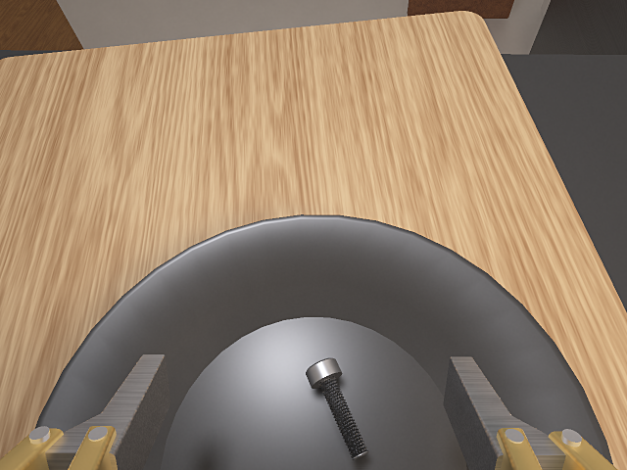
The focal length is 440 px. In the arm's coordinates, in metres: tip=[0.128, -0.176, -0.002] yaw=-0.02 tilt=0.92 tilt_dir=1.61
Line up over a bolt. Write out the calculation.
Bolt: at (326, 381)
Going straight down, the gripper lands at: (315, 408)
Gap right in the image ≈ 0.006 m
Gap up in the image ≈ 0.010 m
Image right, in the arm's axes = (cos(yaw), sin(yaw)) = (cos(-0.02), sin(-0.02)) = (1.000, -0.020)
Image up, in the arm's axes = (-sin(yaw), cos(yaw)) = (0.020, 1.000)
Move = gap right * image right + gap up * image up = 0.006 * (1.000, -0.020) + 0.010 * (0.020, 1.000) = (0.006, 0.010) m
Target = tip + move = (0.128, -0.176) + (0.006, 0.010) = (0.134, -0.166) m
Length of the move = sqrt(0.006^2 + 0.010^2) = 0.012 m
Lined up already (within 0.02 m)? 0.012 < 0.02, so yes
